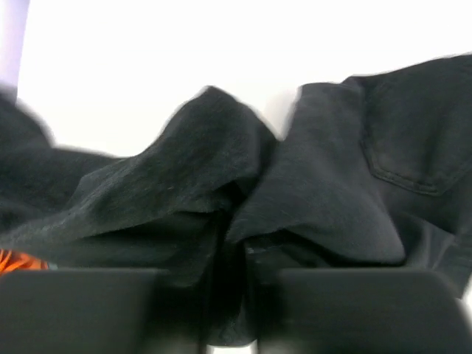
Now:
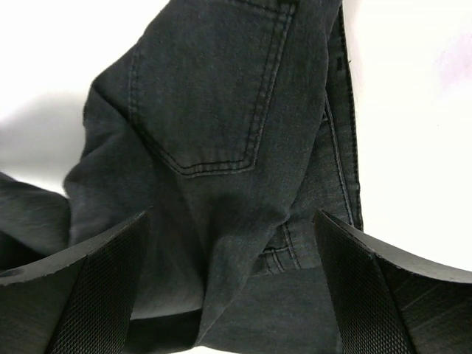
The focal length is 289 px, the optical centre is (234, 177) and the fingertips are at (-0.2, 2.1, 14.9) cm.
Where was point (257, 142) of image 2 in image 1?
[456, 178]
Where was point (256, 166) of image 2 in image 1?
[443, 195]
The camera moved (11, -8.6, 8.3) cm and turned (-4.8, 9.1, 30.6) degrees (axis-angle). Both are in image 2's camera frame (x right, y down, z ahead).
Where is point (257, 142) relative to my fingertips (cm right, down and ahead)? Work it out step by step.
Same point in image 1: (456, 178)
Lens distortion: small
Corrected for the turn = (456, 178) rotated by (4.8, -9.1, -30.6) degrees = (362, 63)
Disparity in x = 362 - 257 = 105 px
Pixels from centre = 362 - 234 = 128 px
Depth = (focal length × move right - pixels from centre × move ahead) / disparity = (289 × 11 - 128 × 8.3) / 105 = (3179 - 1062.4) / 105 = 2116.6 / 105 = 20.2 cm
Right of the camera = (x - centre x) × depth / focal length = (257 - 234) × 20.2 / 289 = 1.6 cm
Down from the camera = (y - centre y) × depth / focal length = (142 - 177) × 20.2 / 289 = -2.4 cm
From the fingertips = (right, down, depth) - fingertips = (1.6, -2.4, 20.2) - (-0.2, 2.1, 14.9) = (1.8, -4.5, 5.3) cm
Between the fingers? no
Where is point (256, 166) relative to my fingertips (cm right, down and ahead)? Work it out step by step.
Same point in image 1: (443, 195)
Lens distortion: small
Corrected for the turn = (443, 195) rotated by (4.8, -9.1, -30.6) degrees = (360, 82)
Disparity in x = 360 - 256 = 104 px
Pixels from centre = 360 - 234 = 126 px
Depth = (focal length × move right - pixels from centre × move ahead) / disparity = (289 × 11 - 126 × 8.3) / 104 = (3179 - 1045.8) / 104 = 2133.2 / 104 = 20.5 cm
Right of the camera = (x - centre x) × depth / focal length = (256 - 234) × 20.5 / 289 = 1.6 cm
Down from the camera = (y - centre y) × depth / focal length = (166 - 177) × 20.5 / 289 = -0.8 cm
From the fingertips = (right, down, depth) - fingertips = (1.6, -0.8, 20.5) - (-0.2, 2.1, 14.9) = (1.8, -2.9, 5.6) cm
Between the fingers? no
